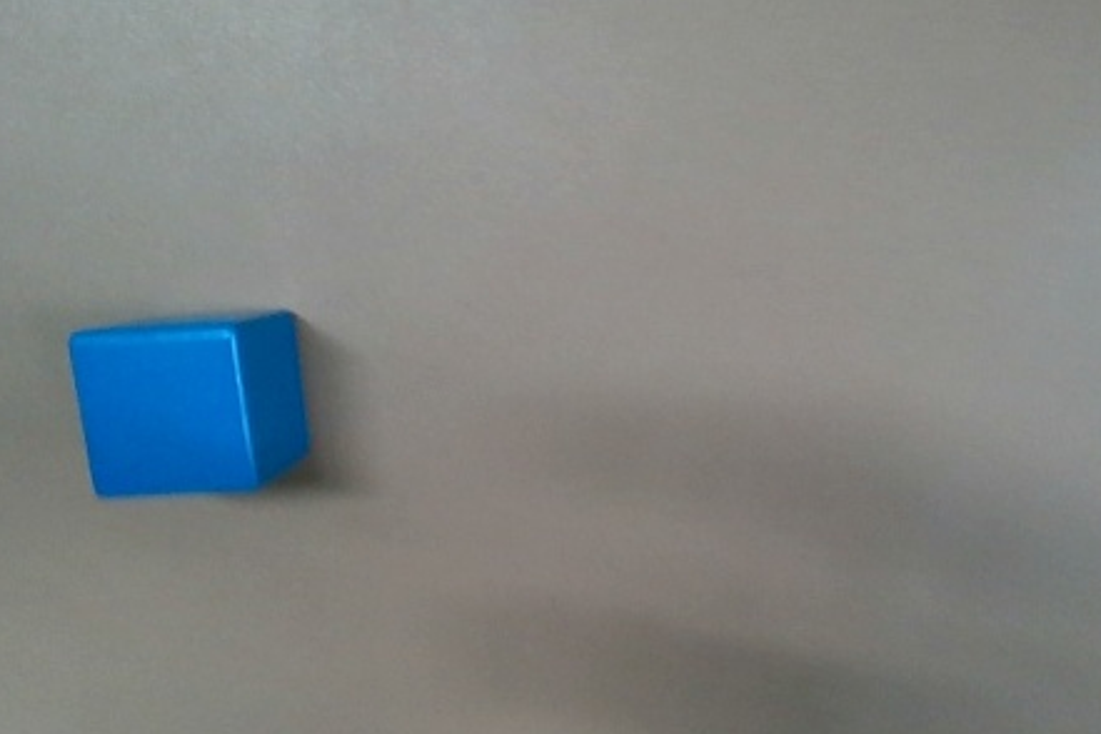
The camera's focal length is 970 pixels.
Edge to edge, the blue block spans 64 millimeters.
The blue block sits 269 millimeters from the camera.
